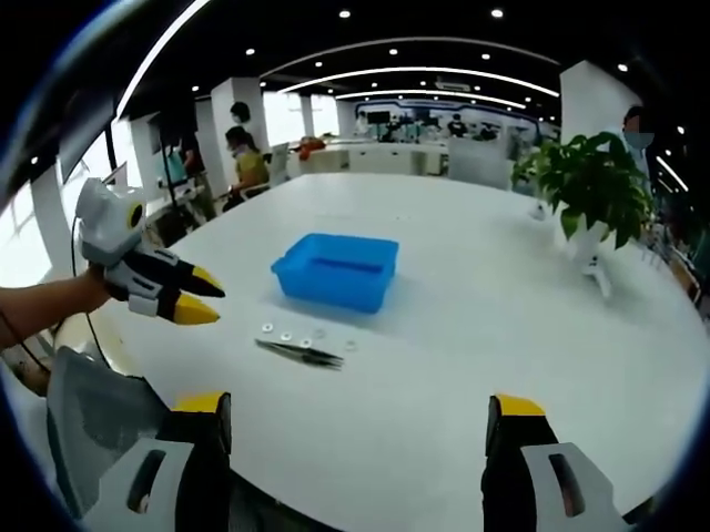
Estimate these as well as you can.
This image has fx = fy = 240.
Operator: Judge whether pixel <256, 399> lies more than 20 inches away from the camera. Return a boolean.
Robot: False
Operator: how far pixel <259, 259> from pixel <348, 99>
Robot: 261.6 inches.
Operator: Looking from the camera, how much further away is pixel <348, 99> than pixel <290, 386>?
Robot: 183.8 inches.
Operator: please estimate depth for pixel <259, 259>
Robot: 17.9 inches.
